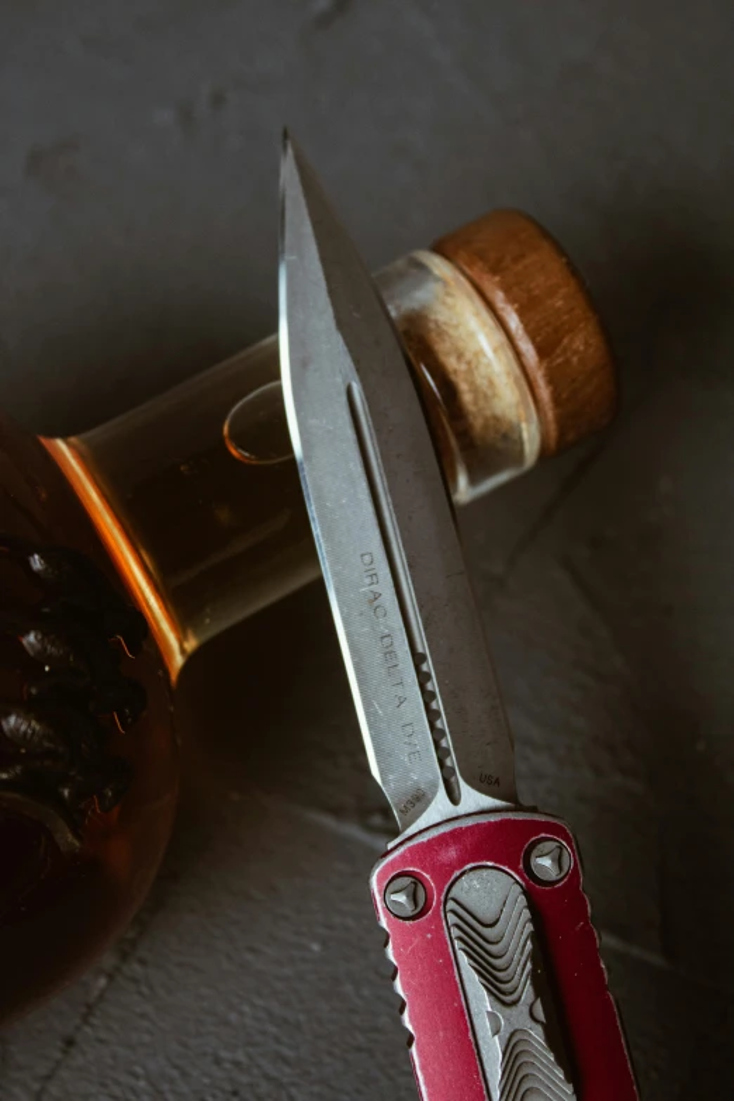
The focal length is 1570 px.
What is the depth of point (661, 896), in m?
0.24
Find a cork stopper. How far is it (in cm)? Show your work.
Position in the image: (540, 321)
Edge pixels: (487, 214), (596, 430)
Apparent size = sqrt((596 - 487)**2 + (430 - 214)**2) = 242 px
Actual size ~ 3.4 cm
Distance from the camera = focal length * actual size / apparent size = 1570 * 3.4 / 242 = 22.1 cm
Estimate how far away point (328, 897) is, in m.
0.24
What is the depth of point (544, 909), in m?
0.20
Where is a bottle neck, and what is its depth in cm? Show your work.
Position in the image: (242, 471)
Edge pixels: (107, 547), (508, 345)
Apparent size = sqrt((508 - 107)**2 + (547 - 345)**2) = 449 px
Actual size ~ 6.4 cm
Distance from the camera = focal length * actual size / apparent size = 1570 * 6.4 / 449 = 22.4 cm
